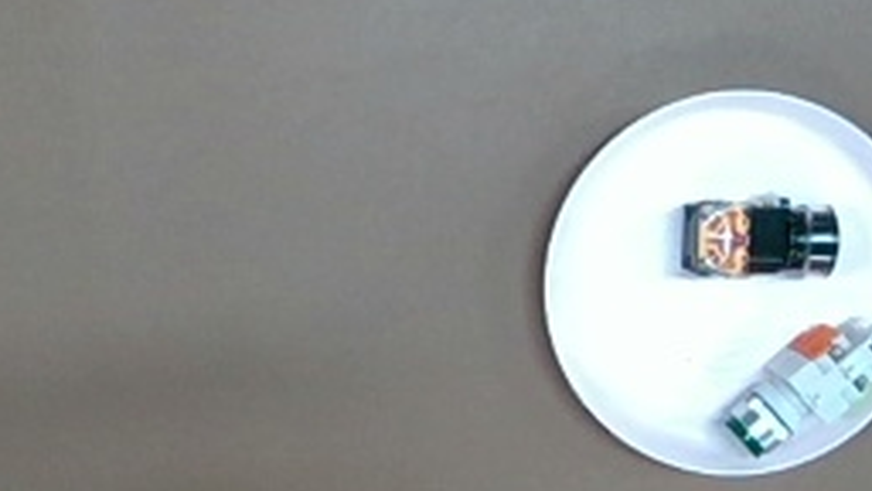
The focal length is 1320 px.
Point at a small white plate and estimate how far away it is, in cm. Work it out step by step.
Pixel: (655, 342)
Opposite edges: (739, 93), (739, 475)
Span in pixels = 475 - 93 = 382 px
True span ≈ 18.4 cm
Depth = focal length · true span / span in pixels = 1320 · 18.4 / 382 = 63.6 cm
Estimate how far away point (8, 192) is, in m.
0.65
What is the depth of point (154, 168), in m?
0.65
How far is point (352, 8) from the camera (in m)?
0.64
